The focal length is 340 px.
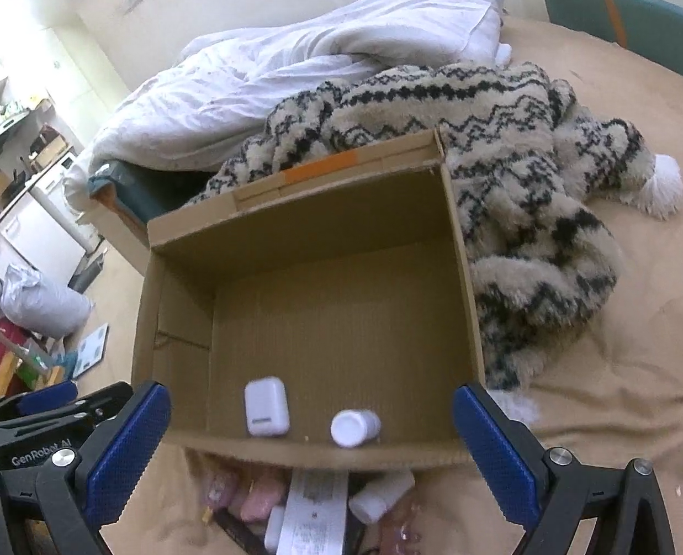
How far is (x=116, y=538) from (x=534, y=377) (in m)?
0.462

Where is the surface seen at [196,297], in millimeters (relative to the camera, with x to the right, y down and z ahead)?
(-160, 22, 353)

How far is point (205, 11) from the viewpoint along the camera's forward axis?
45.69 inches

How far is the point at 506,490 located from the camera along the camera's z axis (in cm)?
6.7

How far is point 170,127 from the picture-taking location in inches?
19.49

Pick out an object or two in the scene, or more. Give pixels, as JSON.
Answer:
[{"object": "box", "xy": [312, 450]}]

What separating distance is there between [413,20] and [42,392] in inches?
34.71

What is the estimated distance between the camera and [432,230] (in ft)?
0.948

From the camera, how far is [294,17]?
1.241m

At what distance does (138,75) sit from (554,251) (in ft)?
6.398

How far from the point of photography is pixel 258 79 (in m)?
0.549

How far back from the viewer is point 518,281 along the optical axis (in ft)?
0.765

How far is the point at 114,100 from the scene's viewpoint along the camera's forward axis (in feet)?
8.657

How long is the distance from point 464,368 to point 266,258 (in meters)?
0.212

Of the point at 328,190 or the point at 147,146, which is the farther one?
the point at 147,146

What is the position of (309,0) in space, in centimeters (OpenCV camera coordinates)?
(-11.6, -129.0, 118.5)

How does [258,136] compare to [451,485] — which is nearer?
[451,485]

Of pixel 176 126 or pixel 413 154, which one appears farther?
pixel 176 126
